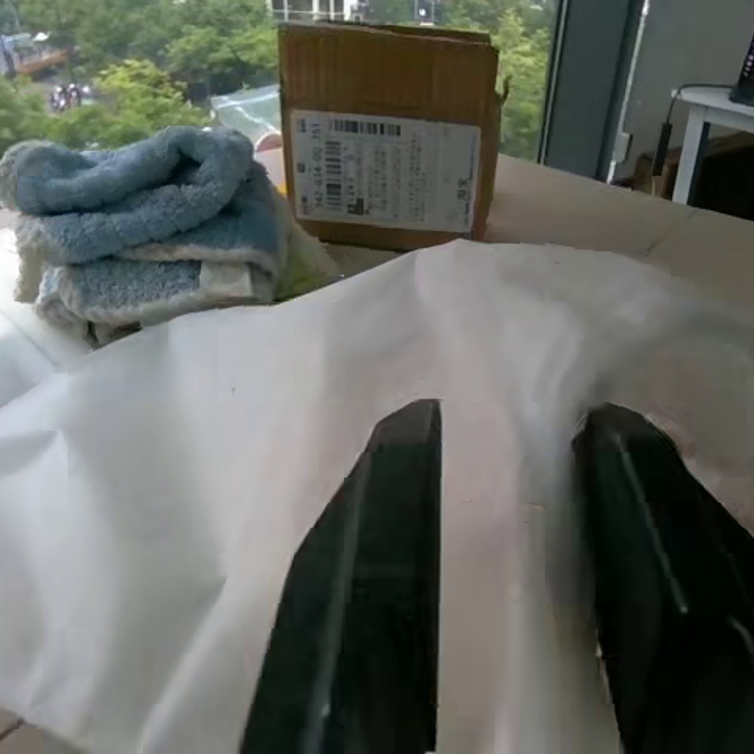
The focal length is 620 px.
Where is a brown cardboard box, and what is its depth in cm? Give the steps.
Pixel: (390, 109)
Edge pixels: (283, 136), (498, 136)
Size in the image = 498 - 283 = 215 px
Physical size ~ 13.8 cm
Distance = focal length * physical size / size in the image = 620 * 13.8 / 215 = 39.8 cm
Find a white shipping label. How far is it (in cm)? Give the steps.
Pixel: (366, 168)
Edge pixels: (293, 164), (477, 178)
Size in the image = sqrt((477 - 293)**2 + (178 - 164)**2) = 185 px
Physical size ~ 12.1 cm
Distance = focal length * physical size / size in the image = 620 * 12.1 / 185 = 40.6 cm
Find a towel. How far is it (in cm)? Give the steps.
Pixel: (167, 226)
Edge pixels: (19, 251), (278, 197)
Size in the image = sqrt((278 - 19)**2 + (251 - 197)**2) = 265 px
Physical size ~ 12.9 cm
Distance = focal length * physical size / size in the image = 620 * 12.9 / 265 = 30.2 cm
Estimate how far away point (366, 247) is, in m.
0.43
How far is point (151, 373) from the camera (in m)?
0.23
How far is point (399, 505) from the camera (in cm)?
6.8
